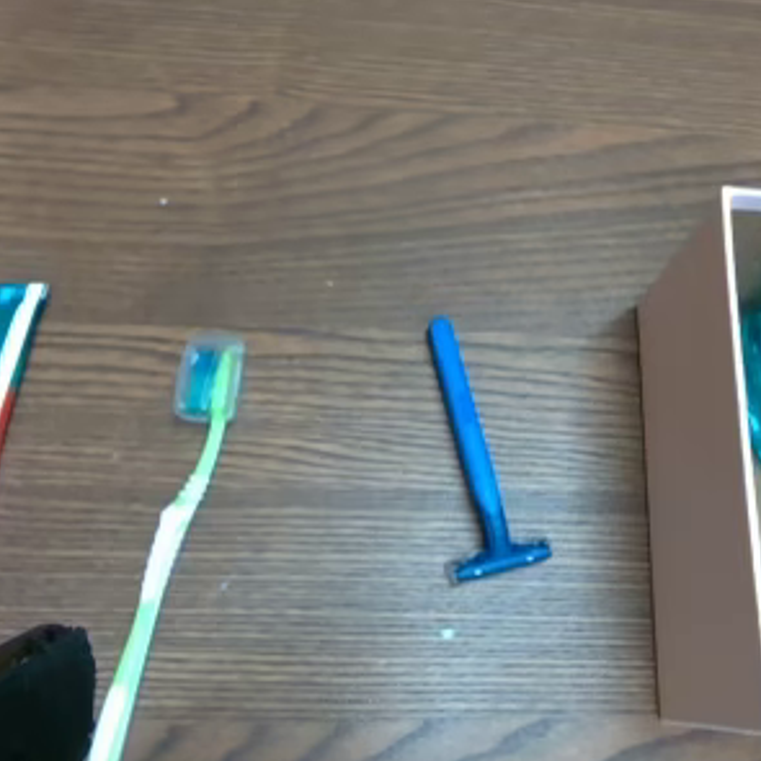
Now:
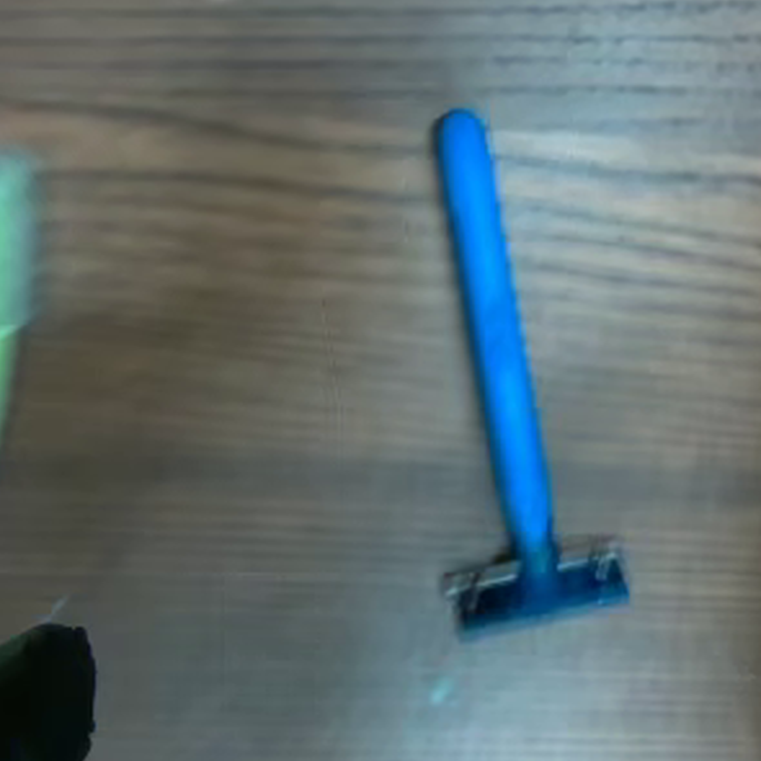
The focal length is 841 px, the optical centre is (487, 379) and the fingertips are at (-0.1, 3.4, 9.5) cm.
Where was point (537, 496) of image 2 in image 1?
[493, 494]
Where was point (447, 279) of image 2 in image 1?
[438, 398]
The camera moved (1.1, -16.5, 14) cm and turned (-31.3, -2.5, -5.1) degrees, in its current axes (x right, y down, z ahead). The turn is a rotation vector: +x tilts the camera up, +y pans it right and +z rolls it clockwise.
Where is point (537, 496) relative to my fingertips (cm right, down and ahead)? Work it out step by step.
In image 1: (493, 494)
Lens distortion: small
Without the rotation = (493, 494) rotated by (31.3, 2.5, 5.1) degrees = (544, 15)
Parallax in y = 15 - 496 = -481 px
Pixels from centre = 15 - 379 = -364 px
Depth = (focal length * move down - pixels from centre * move ahead) / parallax = (841 * (-16.5) - (-364) * 14) / (-481) = (-13876.5 - (-5096)) / (-481) = -8780.5 / (-481) = 18.3 cm
Right of the camera = (x - centre x) * depth / focal length = (537 - 487) * 18.3 / 841 = 1.1 cm
Down from the camera = (y - centre y) * depth / focal length = (496 - 379) * 18.3 / 841 = 2.5 cm
From the fingertips = (right, down, depth) - fingertips = (1.1, 2.5, 18.3) - (-0.1, 3.4, 9.5) = (1.2, -0.9, 8.8) cm
Between the fingers? no
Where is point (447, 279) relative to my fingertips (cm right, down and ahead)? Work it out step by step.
In image 1: (438, 398)
Lens distortion: small
Without the rotation = (438, 398) rotated by (31.3, 2.5, 5.1) degrees = (492, -109)
Parallax in y = -109 - 279 = -388 px
Pixels from centre = -109 - 379 = -488 px
Depth = (focal length * move down - pixels from centre * move ahead) / parallax = (841 * (-16.5) - (-488) * 14) / (-388) = (-13876.5 - (-6832)) / (-388) = -7044.5 / (-388) = 18.2 cm
Right of the camera = (x - centre x) * depth / focal length = (447 - 487) * 18.2 / 841 = -0.9 cm
Down from the camera = (y - centre y) * depth / focal length = (279 - 379) * 18.2 / 841 = -2.2 cm
From the fingertips = (right, down, depth) - fingertips = (-0.9, -2.2, 18.2) - (-0.1, 3.4, 9.5) = (-0.8, -5.6, 8.7) cm
Between the fingers? no
